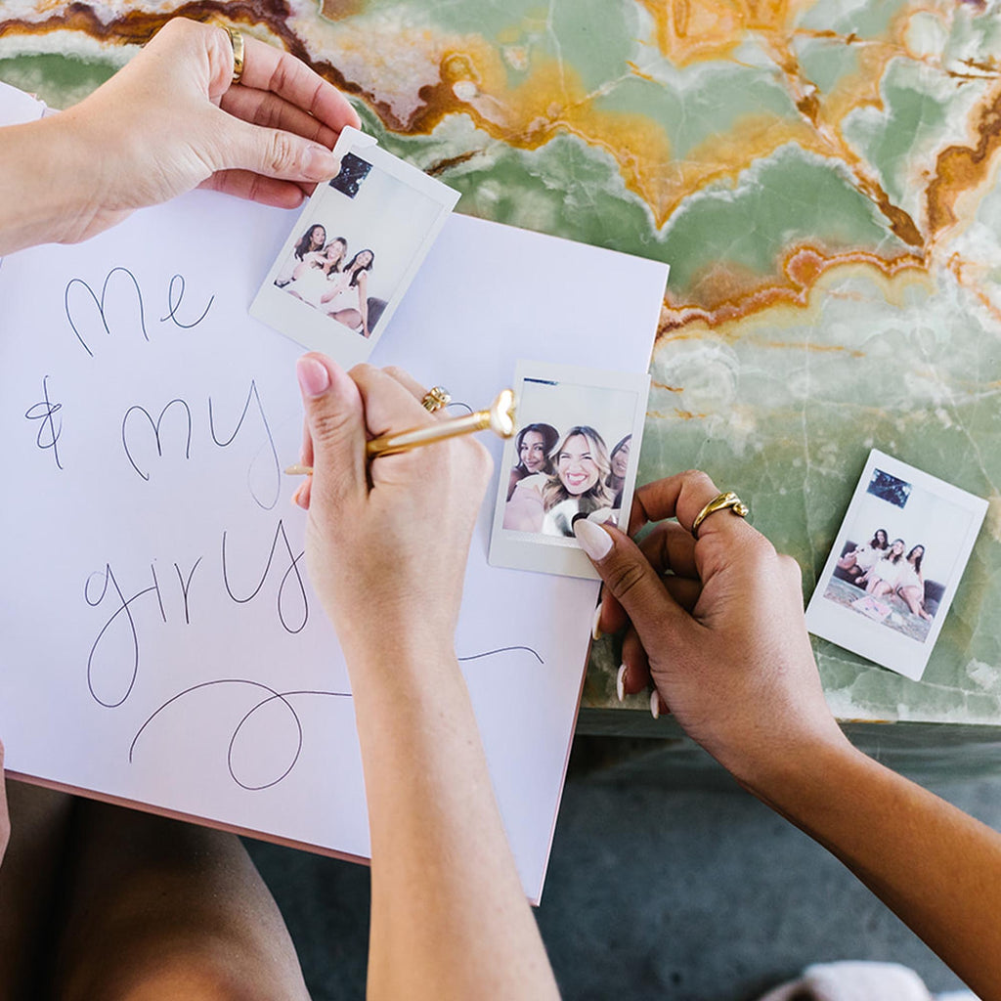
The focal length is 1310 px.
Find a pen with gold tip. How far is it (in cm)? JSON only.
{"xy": [440, 431], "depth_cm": 43.5}
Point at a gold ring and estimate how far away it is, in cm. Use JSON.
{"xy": [237, 52], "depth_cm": 52.1}
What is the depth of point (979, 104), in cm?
57.9
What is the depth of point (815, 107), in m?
0.574
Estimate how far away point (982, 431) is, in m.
0.573
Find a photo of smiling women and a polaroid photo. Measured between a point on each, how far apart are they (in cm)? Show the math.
Photo of smiling women: pixel (566, 462), depth ~ 53.9 cm
Polaroid photo: pixel (352, 252), depth ~ 54.0 cm
Gap across the image ~ 12.4 cm
Depth gap = 54.0 - 53.9 = 0.1 cm
Straight-line distance = sqrt(gap across the image**2 + depth gap**2) = sqrt(12.4**2 + 0.1**2) = 12.4 cm
